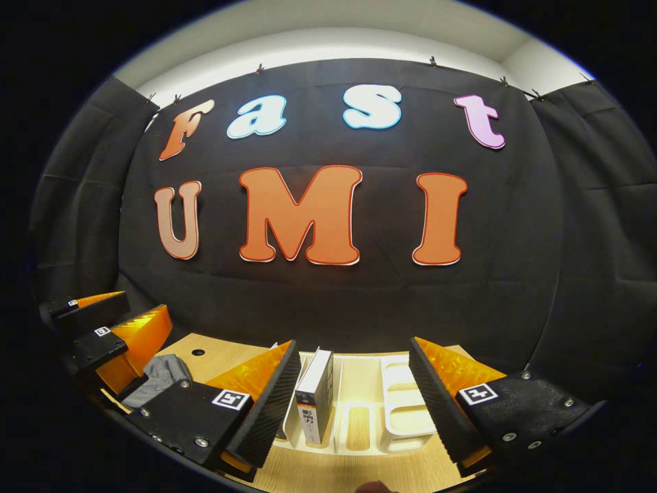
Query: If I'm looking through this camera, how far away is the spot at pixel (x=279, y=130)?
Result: 63.2 centimeters
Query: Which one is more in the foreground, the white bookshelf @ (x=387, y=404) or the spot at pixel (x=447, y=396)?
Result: The spot at pixel (x=447, y=396)
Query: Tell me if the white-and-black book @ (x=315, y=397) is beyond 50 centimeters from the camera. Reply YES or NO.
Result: NO
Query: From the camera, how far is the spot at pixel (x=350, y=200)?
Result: 61.7 centimeters
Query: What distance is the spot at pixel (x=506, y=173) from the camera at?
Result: 55.4 centimeters
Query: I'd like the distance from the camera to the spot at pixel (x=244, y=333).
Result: 74.4 centimeters
